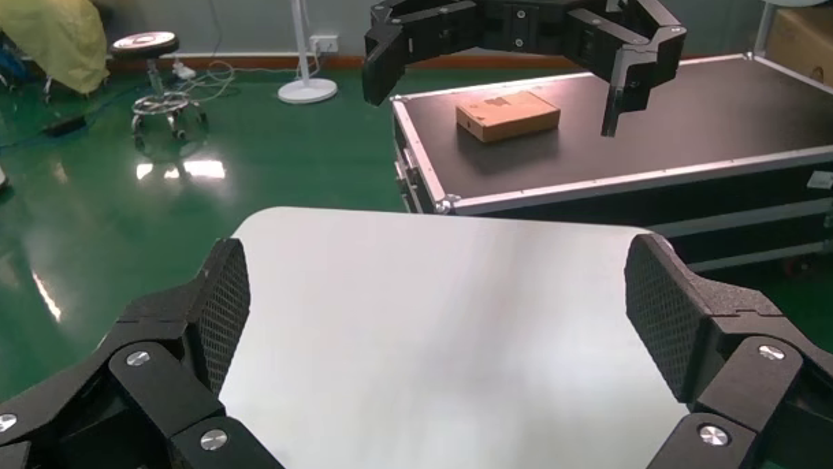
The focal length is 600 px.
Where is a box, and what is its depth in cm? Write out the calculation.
Position in the image: (499, 118)
Opposite edges: (461, 126), (552, 106)
Apparent span = √((552 − 461)² + (126 − 106)²) = 93 px
Real span ≈ 26.7 cm
Distance = focal length × real span / apparent span = 600 × 26.7 / 93 = 172.3 cm
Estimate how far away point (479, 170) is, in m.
1.478
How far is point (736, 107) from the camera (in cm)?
177.9
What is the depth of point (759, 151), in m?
1.535
